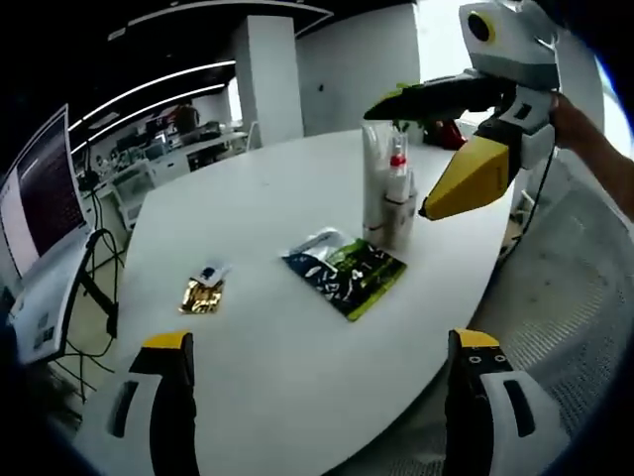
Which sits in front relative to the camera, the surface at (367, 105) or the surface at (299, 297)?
The surface at (299, 297).

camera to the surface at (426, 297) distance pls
Approx. 9.2 in.

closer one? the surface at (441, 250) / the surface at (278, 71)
The surface at (441, 250).

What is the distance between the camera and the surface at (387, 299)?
Approx. 9.4 in.

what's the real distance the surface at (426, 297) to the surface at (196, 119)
Approx. 157.4 in.

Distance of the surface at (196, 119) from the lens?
Approx. 107.6 in.

